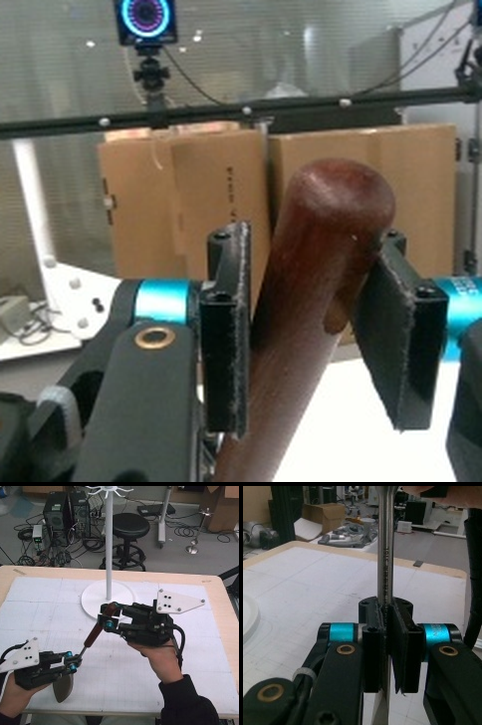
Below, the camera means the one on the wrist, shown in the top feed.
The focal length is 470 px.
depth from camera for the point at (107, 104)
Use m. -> 2.456 m.
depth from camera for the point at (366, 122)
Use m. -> 2.067 m.
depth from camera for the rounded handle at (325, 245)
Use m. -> 0.088 m.
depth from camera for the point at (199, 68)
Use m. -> 2.456 m.
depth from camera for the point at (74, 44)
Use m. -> 2.364 m.
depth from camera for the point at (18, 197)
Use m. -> 2.486 m.
